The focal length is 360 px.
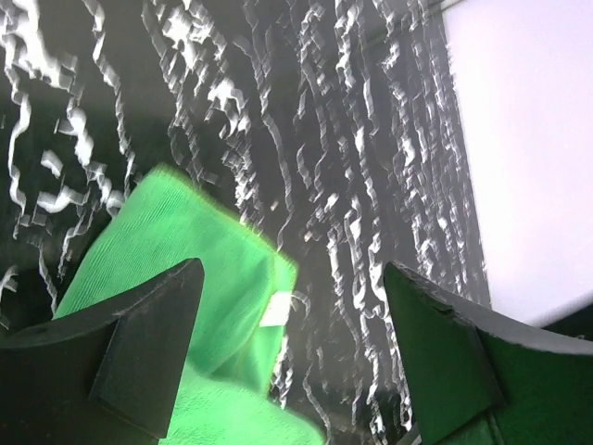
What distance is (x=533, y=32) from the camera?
673mm

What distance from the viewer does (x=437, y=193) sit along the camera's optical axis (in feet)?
1.911

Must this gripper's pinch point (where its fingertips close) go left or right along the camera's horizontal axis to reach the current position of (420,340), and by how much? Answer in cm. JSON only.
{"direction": "right", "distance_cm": 4.0}

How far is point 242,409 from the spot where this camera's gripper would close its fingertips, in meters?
0.109

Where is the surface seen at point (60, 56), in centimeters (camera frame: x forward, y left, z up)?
(21.0, 13.9, 10.0)

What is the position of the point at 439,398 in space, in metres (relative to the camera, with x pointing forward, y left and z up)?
(0.097, -0.038, -0.046)

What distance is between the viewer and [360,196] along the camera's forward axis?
1.378 ft

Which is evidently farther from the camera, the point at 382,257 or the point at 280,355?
the point at 382,257

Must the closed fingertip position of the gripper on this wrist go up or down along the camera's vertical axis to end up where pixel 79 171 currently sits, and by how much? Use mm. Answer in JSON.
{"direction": "up", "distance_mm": 51}

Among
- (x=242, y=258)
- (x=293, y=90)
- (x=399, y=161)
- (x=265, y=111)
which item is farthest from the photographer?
(x=399, y=161)

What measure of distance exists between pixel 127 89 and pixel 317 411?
0.305m

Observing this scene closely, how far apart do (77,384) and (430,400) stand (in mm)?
90

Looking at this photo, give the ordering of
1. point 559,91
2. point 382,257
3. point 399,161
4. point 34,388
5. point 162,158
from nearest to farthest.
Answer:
point 34,388
point 162,158
point 382,257
point 399,161
point 559,91

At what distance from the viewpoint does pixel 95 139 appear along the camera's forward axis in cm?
21.9

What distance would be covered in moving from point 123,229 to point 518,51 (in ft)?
2.589

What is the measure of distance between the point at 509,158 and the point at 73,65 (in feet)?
2.462

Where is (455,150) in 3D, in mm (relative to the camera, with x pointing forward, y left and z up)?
(666, -292, 139)

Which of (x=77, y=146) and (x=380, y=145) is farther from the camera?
(x=380, y=145)

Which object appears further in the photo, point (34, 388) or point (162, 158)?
point (162, 158)

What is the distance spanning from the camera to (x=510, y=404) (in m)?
0.066

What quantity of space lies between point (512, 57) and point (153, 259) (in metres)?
0.777

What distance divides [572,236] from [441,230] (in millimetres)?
294

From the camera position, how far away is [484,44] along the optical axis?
2.391 feet

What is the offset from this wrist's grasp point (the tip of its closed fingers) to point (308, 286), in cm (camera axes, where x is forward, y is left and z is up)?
(19.0, -1.1, -3.8)

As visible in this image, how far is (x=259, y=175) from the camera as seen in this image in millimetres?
311

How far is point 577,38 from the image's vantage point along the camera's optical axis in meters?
0.632

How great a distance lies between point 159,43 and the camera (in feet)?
0.844
